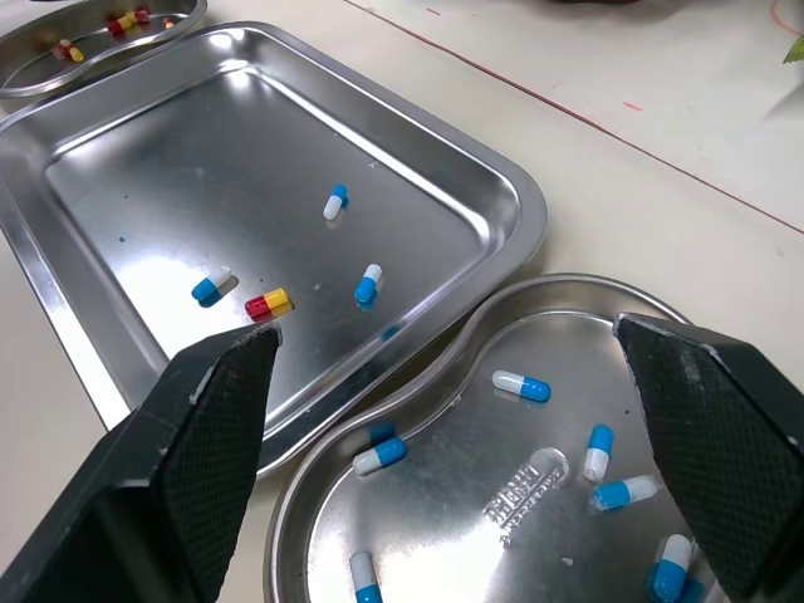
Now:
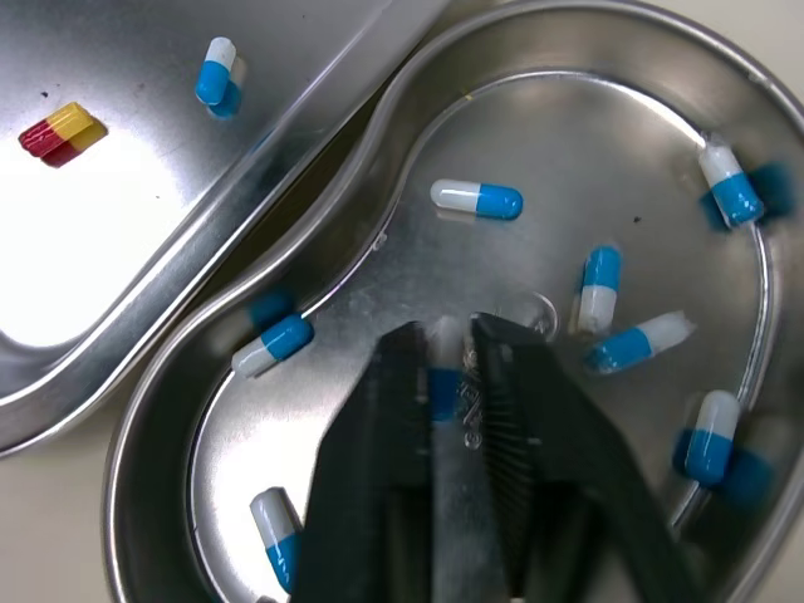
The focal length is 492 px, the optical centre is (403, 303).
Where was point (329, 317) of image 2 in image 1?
[418, 443]
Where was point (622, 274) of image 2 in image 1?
[613, 444]
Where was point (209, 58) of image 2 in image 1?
[366, 275]
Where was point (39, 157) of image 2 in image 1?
[251, 316]
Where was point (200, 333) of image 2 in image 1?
[342, 437]
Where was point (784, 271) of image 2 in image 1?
hidden
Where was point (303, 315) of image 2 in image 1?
[403, 439]
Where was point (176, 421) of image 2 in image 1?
[313, 493]
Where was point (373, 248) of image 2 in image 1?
[452, 404]
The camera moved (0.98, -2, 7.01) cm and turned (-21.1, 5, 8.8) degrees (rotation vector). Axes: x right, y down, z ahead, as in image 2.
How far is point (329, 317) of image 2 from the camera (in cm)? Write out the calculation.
Same point in image 1: (418, 443)
Lens distortion: small
Corrected for the turn = (418, 443) rotated by (21.1, -5, -8.8) degrees = (382, 258)
Parallax in y = 258 - 317 = -59 px
Pixels from centre = 258 - 303 = -45 px
Depth = (focal length * move down - pixels from centre * move ahead) / parallax = (492 * (-2) - (-45) * 7.01) / (-59) = (-984 - (-315.45)) / (-59) = -668.55 / (-59) = 11.3 cm
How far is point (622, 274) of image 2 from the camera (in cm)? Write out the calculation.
Same point in image 1: (613, 444)
Lens distortion: small
Corrected for the turn = (613, 444) rotated by (21.1, -5, -8.8) degrees = (564, 230)
Parallax in x = 564 - 622 = -58 px
Pixels from centre = 564 - 403 = 161 px
Depth = (focal length * move right - pixels from centre * move ahead) / parallax = (492 * 0.98 - 161 * 7.01) / (-58) = (482.16 - 1128.61) / (-58) = -646.45 / (-58) = 11.1 cm
